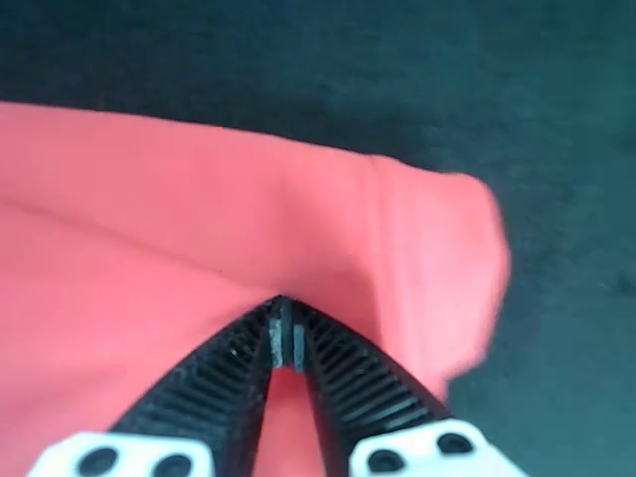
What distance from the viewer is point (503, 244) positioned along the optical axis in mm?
136

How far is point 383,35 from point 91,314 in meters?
0.108

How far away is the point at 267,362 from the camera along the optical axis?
112 millimetres

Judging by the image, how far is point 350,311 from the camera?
4.95 inches

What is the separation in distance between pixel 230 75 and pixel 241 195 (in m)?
0.033

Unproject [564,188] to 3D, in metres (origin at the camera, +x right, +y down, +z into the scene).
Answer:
(0.074, -0.013, 0.132)

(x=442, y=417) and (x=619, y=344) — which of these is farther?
(x=619, y=344)

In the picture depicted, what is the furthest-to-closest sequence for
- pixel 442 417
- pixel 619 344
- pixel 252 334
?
1. pixel 619 344
2. pixel 252 334
3. pixel 442 417

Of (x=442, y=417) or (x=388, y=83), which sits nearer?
(x=442, y=417)

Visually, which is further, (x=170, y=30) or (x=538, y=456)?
(x=538, y=456)

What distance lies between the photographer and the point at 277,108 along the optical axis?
0.413 ft

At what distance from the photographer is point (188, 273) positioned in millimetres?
125

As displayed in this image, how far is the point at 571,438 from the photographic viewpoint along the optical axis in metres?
0.152

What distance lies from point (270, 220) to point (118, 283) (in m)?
0.044

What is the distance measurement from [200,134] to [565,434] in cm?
15.1

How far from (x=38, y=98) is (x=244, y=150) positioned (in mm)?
59

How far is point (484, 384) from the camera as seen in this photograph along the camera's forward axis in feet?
0.480

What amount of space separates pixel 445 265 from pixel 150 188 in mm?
83

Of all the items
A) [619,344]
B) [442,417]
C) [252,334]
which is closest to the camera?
[442,417]

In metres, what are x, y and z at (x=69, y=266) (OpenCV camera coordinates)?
(-0.065, 0.009, 0.121)

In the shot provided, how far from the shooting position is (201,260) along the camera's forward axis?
125mm

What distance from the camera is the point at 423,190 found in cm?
12.4

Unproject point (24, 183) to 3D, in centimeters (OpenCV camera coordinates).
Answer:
(-7.5, -1.3, 11.8)
